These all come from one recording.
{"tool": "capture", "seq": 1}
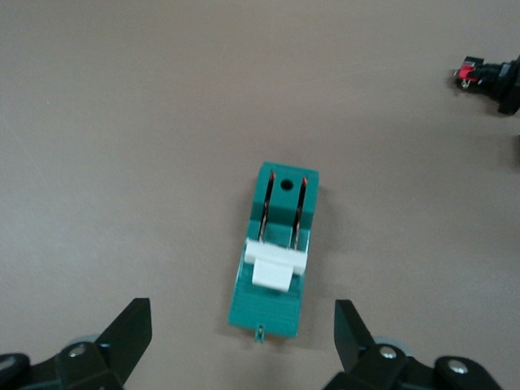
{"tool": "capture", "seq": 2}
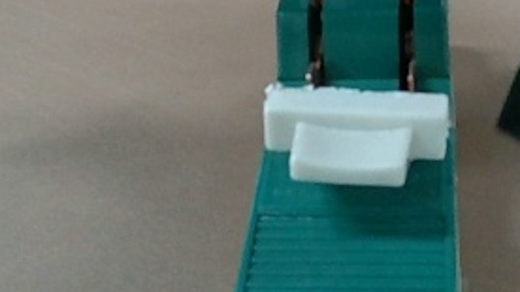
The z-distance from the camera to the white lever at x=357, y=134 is 144 mm.
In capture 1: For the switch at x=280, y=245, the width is 39 mm.
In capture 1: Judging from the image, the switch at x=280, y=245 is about 112 mm long.
